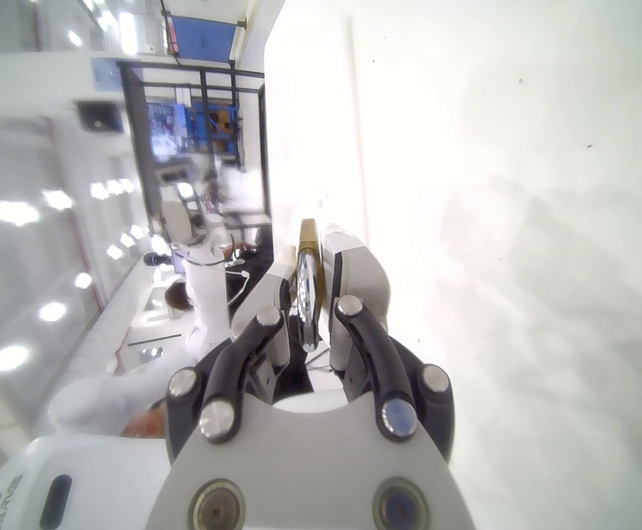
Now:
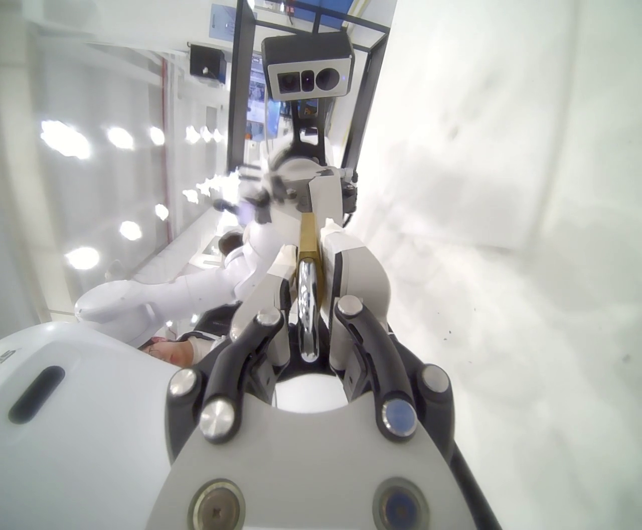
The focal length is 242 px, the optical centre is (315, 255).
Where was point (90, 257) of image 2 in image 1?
[17, 355]
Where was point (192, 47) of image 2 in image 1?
[79, 104]
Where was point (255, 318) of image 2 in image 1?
on the gripper
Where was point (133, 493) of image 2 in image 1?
out of view
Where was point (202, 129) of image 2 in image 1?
[109, 182]
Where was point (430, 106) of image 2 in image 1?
[306, 178]
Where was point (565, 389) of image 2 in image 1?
hidden
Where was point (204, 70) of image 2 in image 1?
[97, 124]
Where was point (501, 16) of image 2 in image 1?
[329, 125]
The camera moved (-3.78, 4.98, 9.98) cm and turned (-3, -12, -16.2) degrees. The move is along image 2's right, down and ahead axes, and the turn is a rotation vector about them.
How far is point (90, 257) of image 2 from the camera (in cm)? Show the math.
In image 1: (17, 355)
Lens distortion: too large to triangulate
Depth by eye ≈ 403.0 cm
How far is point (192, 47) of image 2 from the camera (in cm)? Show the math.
In image 1: (79, 104)
Lens distortion: too large to triangulate
Depth by eye ≈ 343.2 cm
